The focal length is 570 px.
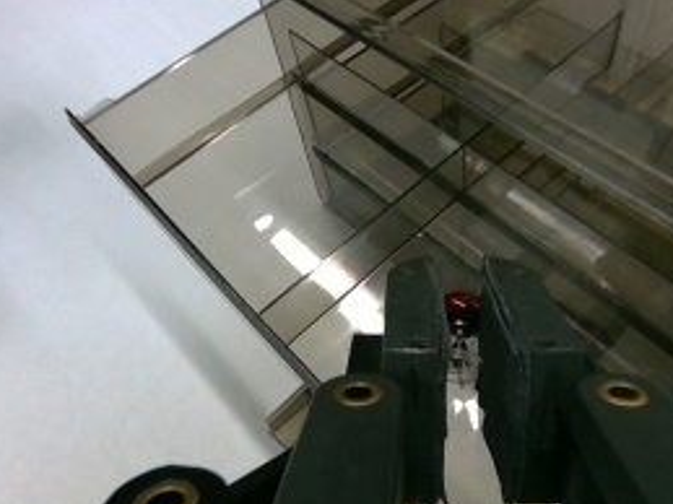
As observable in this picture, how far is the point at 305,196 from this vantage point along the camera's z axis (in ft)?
0.841

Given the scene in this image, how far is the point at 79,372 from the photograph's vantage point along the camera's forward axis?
8.86 inches

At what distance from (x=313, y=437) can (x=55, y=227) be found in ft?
0.802

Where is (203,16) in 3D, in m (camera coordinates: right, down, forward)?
(-0.077, -0.141, 0.354)

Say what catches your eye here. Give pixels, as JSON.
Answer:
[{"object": "smoky organizer", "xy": [406, 216]}]

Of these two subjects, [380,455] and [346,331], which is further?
[346,331]

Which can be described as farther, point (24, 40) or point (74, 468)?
point (24, 40)

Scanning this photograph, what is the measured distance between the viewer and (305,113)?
7.79 inches

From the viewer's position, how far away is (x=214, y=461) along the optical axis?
0.194m

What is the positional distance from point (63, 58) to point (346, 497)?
1.187 feet

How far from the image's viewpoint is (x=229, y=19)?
34.7 cm

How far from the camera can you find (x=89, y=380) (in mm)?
222

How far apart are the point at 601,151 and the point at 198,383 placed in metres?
0.163

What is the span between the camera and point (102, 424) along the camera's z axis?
0.210 meters

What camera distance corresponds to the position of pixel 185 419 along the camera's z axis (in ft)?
0.674

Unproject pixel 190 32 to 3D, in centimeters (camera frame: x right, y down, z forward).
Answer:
(-8.3, -12.8, 34.6)

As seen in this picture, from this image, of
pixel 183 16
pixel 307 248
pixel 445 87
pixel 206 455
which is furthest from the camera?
pixel 183 16

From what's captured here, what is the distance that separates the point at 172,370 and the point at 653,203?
177 millimetres
